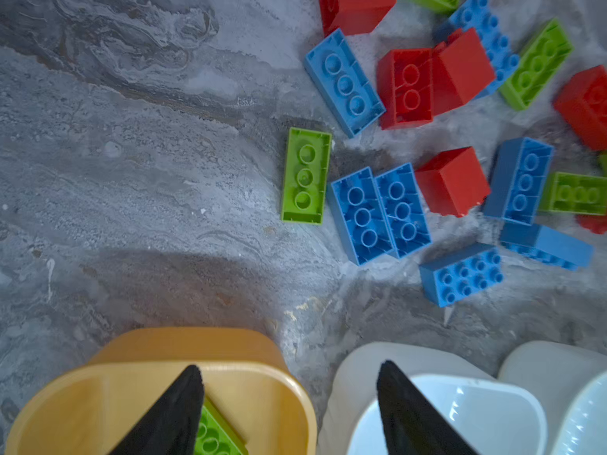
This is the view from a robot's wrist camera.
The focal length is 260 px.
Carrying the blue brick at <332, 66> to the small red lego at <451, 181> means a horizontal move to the right in the frame.
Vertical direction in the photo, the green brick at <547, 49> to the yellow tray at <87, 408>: down.
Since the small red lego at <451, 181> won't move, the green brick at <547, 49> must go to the left in the image to meet it.
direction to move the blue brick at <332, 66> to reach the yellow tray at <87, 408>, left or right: left
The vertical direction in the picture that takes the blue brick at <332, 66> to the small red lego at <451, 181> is down.
